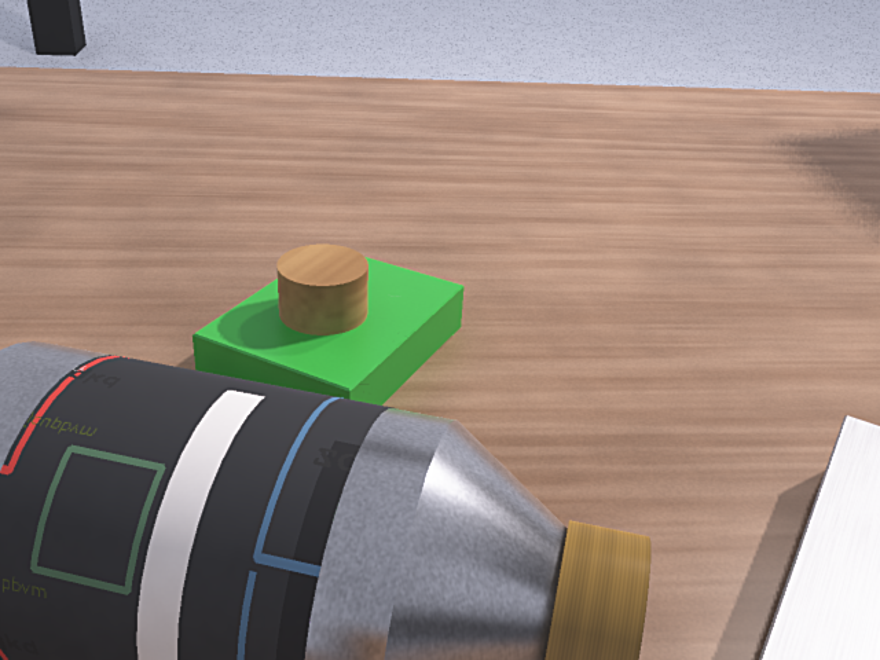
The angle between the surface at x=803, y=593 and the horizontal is 0 degrees.
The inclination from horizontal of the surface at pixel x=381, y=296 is 0 degrees.
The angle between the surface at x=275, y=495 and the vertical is 66 degrees.
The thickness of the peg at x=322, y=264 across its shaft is 0.024 m.
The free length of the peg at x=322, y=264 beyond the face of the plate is 0.015 m.
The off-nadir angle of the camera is 59 degrees.
